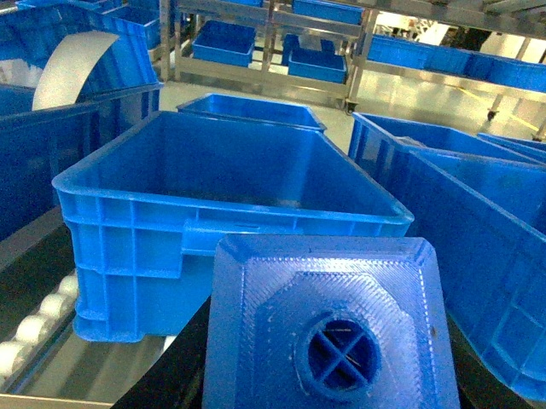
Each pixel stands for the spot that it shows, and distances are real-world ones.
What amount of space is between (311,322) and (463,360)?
0.030 meters

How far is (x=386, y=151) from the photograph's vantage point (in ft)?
2.563

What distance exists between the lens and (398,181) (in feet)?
2.289

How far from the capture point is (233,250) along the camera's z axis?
63 mm

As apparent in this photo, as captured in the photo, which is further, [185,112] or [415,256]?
[185,112]

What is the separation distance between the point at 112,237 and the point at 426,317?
0.911 feet

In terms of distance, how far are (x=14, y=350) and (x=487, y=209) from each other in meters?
0.520

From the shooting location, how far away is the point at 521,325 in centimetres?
34.4

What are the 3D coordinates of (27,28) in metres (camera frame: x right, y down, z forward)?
(-0.461, -0.337, 0.626)

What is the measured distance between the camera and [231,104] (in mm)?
1074

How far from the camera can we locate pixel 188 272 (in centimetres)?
30.8

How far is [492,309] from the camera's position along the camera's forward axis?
1.251 ft

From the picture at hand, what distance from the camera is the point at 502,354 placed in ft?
1.178

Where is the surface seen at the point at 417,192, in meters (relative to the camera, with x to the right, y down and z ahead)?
(0.245, -0.037, 0.612)

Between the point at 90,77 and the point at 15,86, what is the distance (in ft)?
0.419

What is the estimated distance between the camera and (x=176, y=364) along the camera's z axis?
0.063 m

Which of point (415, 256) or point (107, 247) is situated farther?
point (107, 247)

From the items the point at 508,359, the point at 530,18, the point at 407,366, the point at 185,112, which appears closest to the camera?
the point at 407,366

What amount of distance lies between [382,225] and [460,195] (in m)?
0.227

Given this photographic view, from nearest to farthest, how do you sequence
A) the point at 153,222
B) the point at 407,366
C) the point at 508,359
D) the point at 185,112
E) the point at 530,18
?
the point at 407,366 → the point at 153,222 → the point at 508,359 → the point at 185,112 → the point at 530,18

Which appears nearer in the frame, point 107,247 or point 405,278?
point 405,278

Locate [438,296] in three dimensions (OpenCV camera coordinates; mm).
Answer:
(30, 16, 65)

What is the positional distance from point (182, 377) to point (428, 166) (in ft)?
1.914
